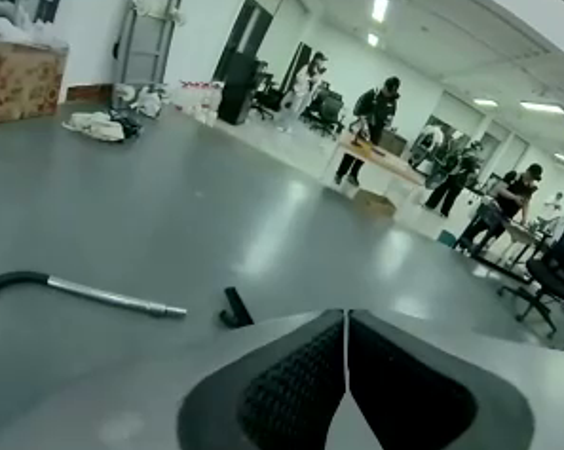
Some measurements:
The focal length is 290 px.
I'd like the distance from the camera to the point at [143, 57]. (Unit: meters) about 2.223 meters
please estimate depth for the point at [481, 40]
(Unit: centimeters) about 280.8 centimeters
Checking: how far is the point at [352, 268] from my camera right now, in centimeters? about 170.2 centimeters
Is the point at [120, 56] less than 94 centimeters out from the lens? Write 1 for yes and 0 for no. 0
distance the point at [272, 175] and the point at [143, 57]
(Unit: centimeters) about 156.1 centimeters
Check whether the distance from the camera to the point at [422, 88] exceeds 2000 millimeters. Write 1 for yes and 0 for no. 1
